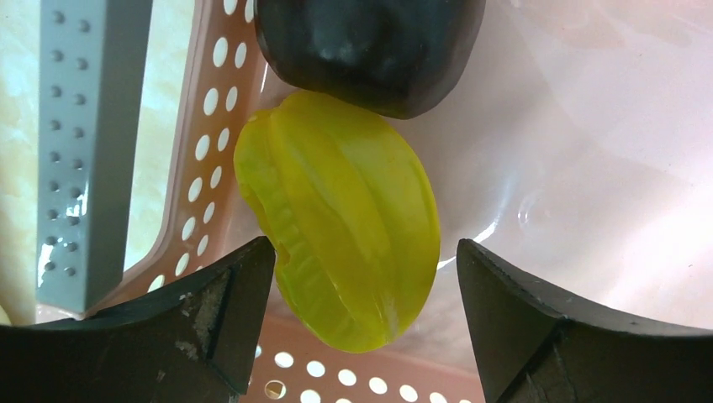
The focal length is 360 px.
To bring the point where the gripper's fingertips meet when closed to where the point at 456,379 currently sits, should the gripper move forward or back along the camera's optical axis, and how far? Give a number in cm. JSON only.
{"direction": "forward", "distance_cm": 3.4}

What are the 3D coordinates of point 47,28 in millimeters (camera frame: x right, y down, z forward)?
(-54, -30, 62)

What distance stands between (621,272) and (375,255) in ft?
0.430

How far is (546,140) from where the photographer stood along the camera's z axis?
14.8 centimetres

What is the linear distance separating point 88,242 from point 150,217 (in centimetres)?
9.5

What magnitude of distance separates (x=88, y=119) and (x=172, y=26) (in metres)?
0.089

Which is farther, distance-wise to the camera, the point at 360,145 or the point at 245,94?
the point at 245,94

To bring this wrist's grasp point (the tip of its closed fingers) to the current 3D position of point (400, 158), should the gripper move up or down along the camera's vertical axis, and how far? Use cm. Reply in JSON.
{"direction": "up", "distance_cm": 3.3}

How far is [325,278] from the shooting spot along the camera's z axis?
117 mm

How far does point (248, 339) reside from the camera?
119mm

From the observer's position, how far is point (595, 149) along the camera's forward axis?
14.9 centimetres

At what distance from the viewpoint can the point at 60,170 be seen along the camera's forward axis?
70 mm

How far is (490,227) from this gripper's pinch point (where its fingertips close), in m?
0.059

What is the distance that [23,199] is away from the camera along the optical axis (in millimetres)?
161

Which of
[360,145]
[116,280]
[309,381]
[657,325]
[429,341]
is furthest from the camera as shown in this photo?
[429,341]

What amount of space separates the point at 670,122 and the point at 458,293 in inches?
4.44

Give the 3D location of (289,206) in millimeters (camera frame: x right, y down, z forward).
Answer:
(-23, 2, 114)

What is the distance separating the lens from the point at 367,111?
114 millimetres

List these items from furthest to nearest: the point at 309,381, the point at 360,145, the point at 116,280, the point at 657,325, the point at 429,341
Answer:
the point at 429,341
the point at 309,381
the point at 360,145
the point at 116,280
the point at 657,325

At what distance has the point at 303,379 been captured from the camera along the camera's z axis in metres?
0.158

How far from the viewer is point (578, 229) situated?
6.33 inches

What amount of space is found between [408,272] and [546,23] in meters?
0.105

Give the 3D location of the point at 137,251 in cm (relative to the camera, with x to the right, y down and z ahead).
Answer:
(-10.5, 2.3, 16.9)

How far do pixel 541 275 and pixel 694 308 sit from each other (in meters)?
0.078

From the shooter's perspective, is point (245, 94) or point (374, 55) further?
point (245, 94)

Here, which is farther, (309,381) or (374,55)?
(309,381)

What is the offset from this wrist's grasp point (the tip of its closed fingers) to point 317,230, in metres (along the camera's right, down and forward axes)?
(-0.014, -0.010, -0.038)
